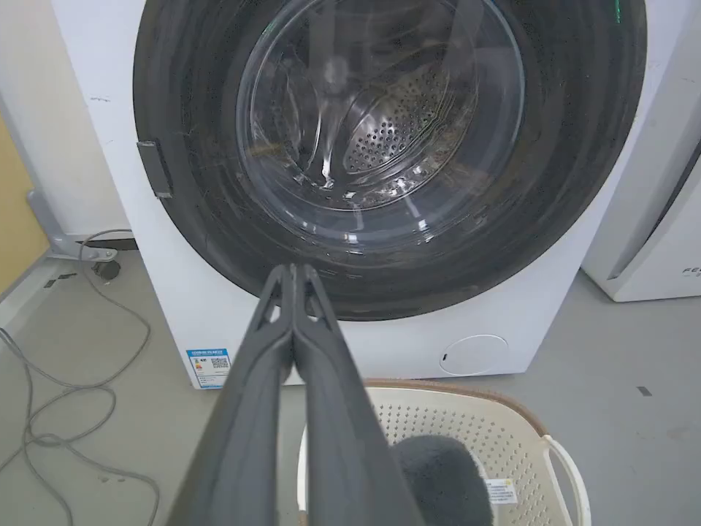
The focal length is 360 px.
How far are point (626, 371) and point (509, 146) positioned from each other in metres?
0.58

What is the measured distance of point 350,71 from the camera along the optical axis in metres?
0.39

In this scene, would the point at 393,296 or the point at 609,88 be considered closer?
the point at 609,88

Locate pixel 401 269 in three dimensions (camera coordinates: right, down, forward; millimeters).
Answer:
(63, 9, 474)

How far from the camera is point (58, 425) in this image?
1.960 ft

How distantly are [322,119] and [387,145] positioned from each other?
0.09m

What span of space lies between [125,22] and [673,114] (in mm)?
871

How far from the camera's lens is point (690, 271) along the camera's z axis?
0.82 meters

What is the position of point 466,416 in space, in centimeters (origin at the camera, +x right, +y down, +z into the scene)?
(16.3, 21.7, 53.4)

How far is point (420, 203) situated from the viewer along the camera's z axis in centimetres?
48.6

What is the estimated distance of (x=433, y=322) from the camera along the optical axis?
0.58 meters

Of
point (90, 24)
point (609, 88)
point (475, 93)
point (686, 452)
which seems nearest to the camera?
point (90, 24)

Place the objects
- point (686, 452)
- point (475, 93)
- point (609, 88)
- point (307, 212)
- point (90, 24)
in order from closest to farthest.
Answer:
point (90, 24) < point (609, 88) < point (475, 93) < point (307, 212) < point (686, 452)

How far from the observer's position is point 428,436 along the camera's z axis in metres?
0.50

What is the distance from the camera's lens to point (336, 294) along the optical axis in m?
0.48

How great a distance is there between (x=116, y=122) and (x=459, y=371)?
0.65 m

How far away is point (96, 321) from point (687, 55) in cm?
130.8

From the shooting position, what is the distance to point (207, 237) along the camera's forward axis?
0.41 m

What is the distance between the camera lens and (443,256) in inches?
18.39

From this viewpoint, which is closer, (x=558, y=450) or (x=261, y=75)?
(x=261, y=75)

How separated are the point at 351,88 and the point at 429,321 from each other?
35.8cm

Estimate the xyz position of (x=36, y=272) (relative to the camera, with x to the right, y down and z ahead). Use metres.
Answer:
(-0.881, 0.030, 0.884)

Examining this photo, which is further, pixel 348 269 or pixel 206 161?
pixel 348 269
